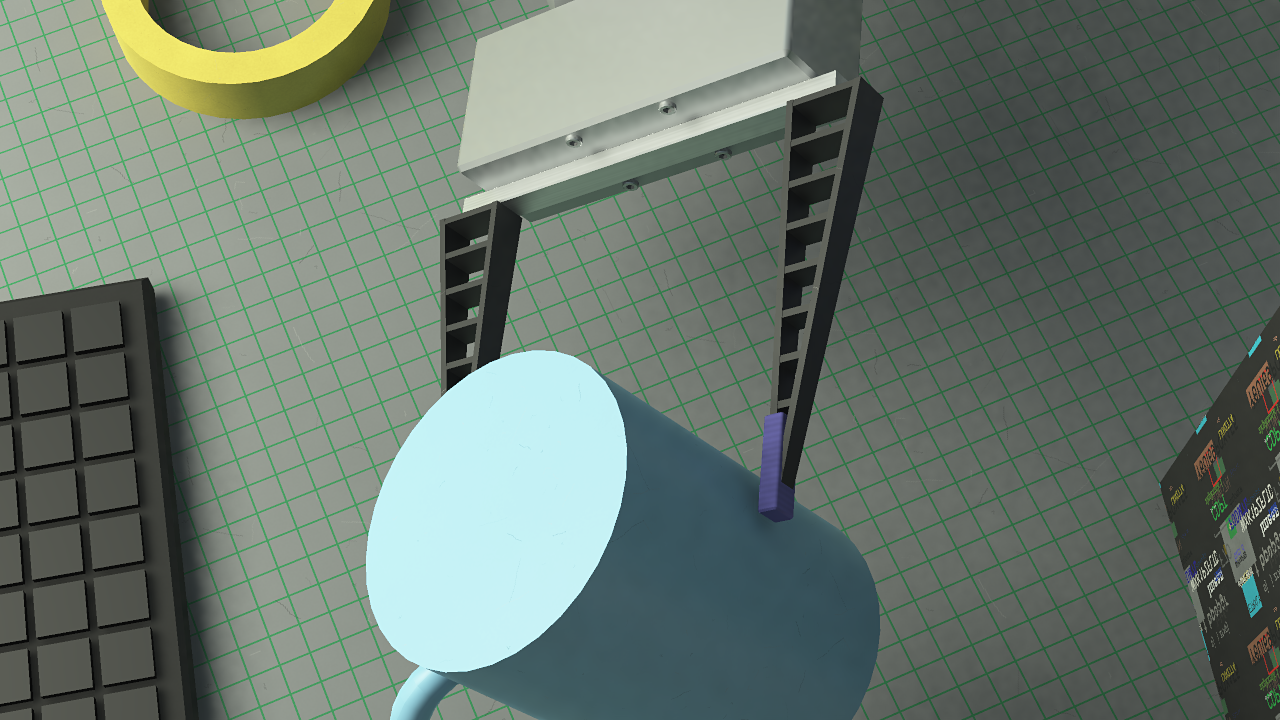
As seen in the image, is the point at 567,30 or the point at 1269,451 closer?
the point at 1269,451

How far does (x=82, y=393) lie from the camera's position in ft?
2.190

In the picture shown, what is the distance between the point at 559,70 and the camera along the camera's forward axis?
602 millimetres

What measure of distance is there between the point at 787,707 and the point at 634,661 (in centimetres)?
5.6

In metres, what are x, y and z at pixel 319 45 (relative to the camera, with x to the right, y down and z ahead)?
(-0.112, -0.110, 0.712)

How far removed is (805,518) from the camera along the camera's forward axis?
1.747 feet

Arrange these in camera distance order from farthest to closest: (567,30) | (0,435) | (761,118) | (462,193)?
(462,193)
(0,435)
(567,30)
(761,118)

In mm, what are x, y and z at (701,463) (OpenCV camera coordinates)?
(15, 25, 495)

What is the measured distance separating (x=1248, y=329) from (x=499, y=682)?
0.337 metres

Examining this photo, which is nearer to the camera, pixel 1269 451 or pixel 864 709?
pixel 1269 451

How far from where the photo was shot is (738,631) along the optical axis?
49.3 cm

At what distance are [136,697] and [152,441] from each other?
8.5cm

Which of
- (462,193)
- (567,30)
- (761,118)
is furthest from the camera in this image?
(462,193)

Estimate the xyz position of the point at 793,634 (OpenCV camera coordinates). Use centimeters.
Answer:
(3.8, 6.8, 50.8)

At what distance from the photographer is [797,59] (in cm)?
54.8

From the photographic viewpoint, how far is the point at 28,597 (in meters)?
0.643

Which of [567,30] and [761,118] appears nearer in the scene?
[761,118]

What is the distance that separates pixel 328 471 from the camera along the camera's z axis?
675 millimetres

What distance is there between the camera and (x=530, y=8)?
747mm

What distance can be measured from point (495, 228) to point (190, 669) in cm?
17.0

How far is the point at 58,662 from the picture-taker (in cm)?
63.1

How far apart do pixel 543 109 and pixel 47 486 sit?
20.5 centimetres

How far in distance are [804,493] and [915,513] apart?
3.7 centimetres
